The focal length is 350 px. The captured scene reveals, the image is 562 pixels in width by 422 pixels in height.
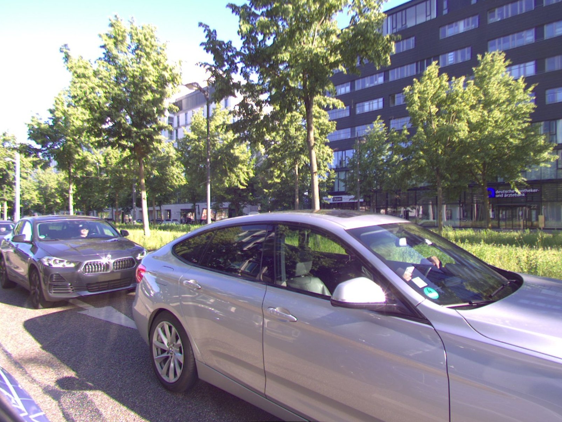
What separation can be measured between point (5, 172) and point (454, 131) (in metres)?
40.4

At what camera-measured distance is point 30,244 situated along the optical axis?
20.5 feet

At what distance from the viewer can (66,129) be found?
71.2ft

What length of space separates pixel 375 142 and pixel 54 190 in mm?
61055

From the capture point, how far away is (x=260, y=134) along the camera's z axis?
11.6m

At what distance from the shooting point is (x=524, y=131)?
25149mm

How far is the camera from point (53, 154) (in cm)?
2339

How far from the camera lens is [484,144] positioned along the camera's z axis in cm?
1704

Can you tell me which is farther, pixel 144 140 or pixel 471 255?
pixel 144 140

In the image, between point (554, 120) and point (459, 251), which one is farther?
point (554, 120)

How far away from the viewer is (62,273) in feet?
17.9

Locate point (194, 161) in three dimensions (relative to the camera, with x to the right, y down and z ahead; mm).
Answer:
(-7383, -4099, 30007)

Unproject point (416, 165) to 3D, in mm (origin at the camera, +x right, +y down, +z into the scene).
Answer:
(7060, -2274, 18117)

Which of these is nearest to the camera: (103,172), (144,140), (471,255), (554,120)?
(471,255)

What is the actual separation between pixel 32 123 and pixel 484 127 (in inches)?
1183

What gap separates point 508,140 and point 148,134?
77.4ft

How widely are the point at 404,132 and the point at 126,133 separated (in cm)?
1368

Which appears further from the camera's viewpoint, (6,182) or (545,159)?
(6,182)

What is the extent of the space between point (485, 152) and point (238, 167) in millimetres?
18913

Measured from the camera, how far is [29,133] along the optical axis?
22.8 metres

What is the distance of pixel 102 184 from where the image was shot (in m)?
45.1

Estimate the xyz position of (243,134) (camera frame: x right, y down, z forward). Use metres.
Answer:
(-1.26, -2.49, 11.79)

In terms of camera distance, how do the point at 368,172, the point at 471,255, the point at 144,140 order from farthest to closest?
the point at 368,172 → the point at 144,140 → the point at 471,255
